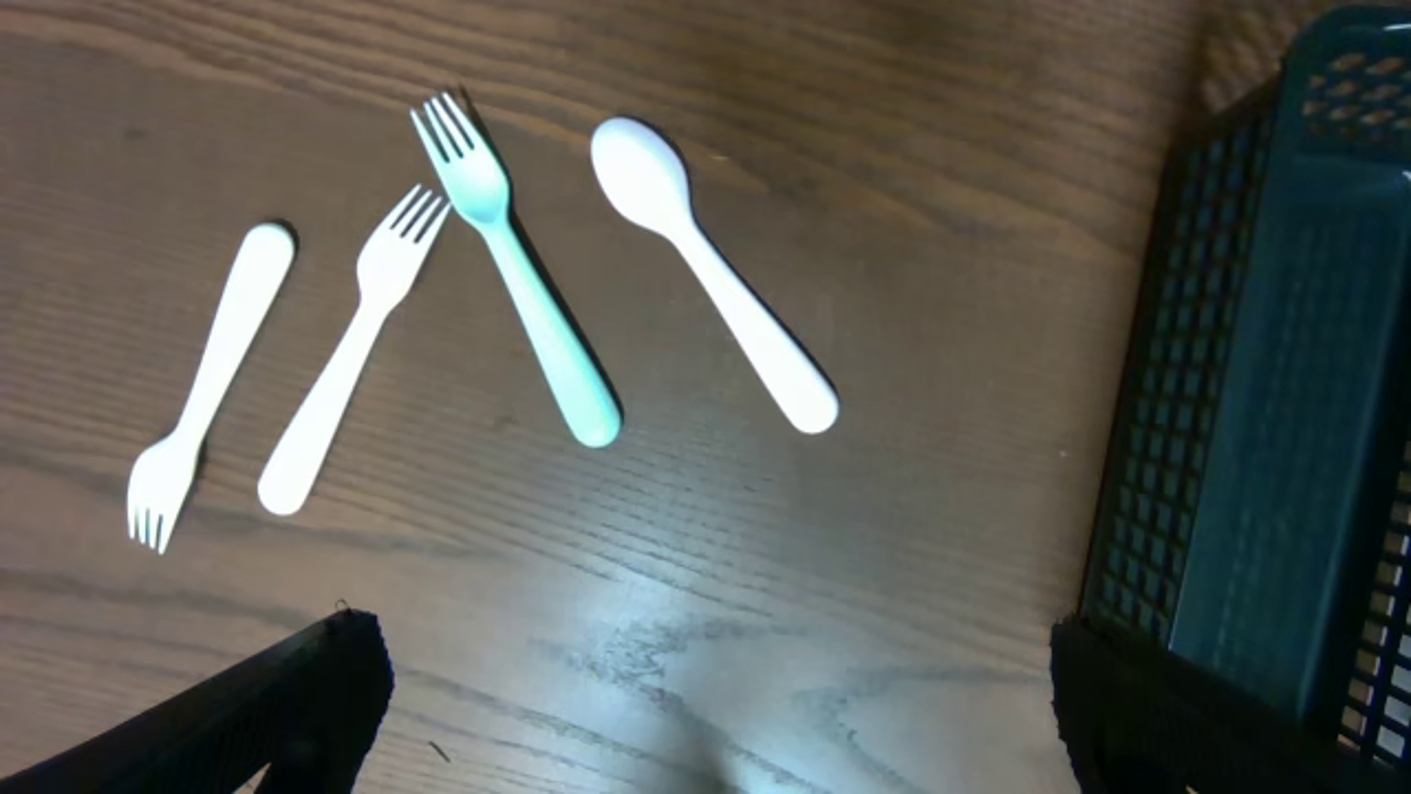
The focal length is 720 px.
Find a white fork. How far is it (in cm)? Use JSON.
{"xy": [400, 243], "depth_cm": 30.9}
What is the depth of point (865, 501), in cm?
31.3
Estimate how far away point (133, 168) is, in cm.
31.6
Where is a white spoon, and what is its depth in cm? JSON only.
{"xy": [640, 166], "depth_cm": 30.3}
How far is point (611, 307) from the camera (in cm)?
31.1
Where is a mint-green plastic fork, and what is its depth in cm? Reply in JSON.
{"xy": [457, 151], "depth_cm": 30.6}
